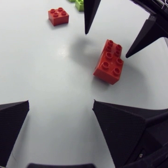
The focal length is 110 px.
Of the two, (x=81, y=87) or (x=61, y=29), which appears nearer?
(x=81, y=87)

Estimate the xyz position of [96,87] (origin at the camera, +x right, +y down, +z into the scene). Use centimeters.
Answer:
(1.7, 0.4, 14.6)

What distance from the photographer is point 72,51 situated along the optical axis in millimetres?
157

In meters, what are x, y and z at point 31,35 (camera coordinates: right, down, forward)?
(-0.088, -0.084, 0.152)

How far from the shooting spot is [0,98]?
10.9cm

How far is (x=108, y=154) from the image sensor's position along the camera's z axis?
0.118 metres

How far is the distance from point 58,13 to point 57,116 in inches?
6.86

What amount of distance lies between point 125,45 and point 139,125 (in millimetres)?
177

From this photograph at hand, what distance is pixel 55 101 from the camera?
0.127m

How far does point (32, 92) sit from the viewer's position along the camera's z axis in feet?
0.404

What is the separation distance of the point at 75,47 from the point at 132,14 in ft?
0.831

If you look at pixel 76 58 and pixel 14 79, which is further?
pixel 76 58

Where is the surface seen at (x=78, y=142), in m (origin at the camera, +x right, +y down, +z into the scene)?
(-0.003, 0.071, 0.117)

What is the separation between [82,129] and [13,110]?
0.083 m

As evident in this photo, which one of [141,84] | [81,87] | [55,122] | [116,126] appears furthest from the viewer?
[141,84]

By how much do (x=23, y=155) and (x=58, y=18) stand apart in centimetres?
21.9

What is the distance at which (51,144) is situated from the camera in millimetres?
108

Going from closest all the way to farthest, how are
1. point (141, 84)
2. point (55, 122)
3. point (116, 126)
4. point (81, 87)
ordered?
1. point (116, 126)
2. point (55, 122)
3. point (81, 87)
4. point (141, 84)

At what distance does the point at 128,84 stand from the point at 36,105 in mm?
136

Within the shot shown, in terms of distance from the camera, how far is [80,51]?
160 mm

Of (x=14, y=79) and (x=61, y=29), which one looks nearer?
(x=14, y=79)

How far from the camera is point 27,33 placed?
15.3 centimetres

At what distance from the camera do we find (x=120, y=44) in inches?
7.38
